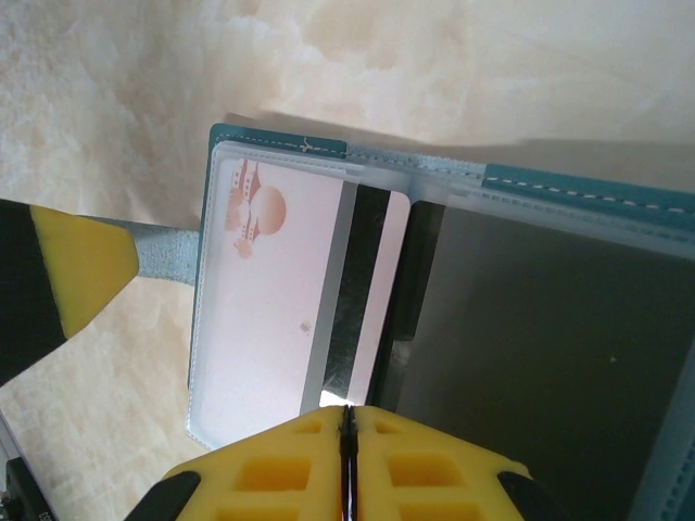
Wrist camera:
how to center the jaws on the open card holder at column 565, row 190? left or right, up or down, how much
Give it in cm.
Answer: 3.9 right and 5.1 up
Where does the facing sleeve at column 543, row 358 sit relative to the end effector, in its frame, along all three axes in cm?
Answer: 3.5 right, 2.3 up and 0.7 back
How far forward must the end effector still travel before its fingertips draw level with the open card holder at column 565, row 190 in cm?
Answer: 0.7
